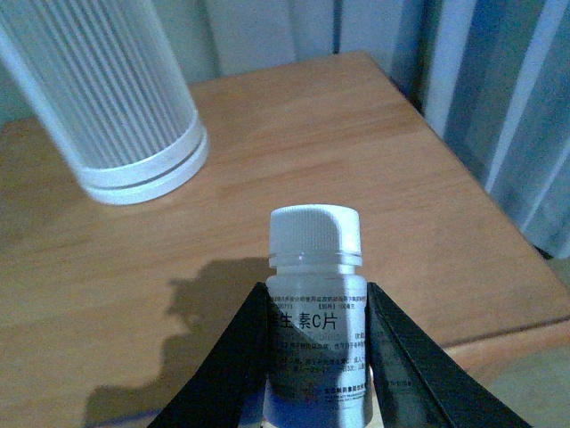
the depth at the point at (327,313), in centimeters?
8.4 cm

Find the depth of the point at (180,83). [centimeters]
27.9 cm

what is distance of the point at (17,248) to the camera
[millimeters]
267 mm

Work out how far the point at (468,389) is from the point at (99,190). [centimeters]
29.5 cm

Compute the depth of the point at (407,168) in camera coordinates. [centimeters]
28.2 cm

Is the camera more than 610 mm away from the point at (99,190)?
No

